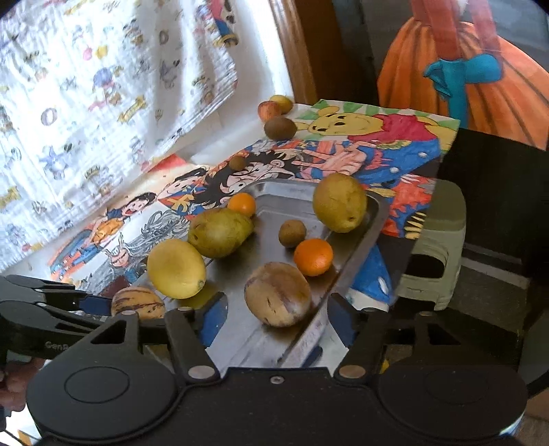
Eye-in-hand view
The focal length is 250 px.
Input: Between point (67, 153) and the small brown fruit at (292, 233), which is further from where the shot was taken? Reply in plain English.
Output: Point (67, 153), I'd say.
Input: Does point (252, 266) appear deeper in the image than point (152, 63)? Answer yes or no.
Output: No.
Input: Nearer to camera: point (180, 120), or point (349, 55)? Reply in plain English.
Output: Point (180, 120), I think.
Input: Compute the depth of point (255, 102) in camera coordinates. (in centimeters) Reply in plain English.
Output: Looks like 65 cm.
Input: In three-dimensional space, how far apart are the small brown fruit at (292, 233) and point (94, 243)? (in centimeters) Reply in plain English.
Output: Roughly 36 cm.
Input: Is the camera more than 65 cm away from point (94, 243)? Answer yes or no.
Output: No.
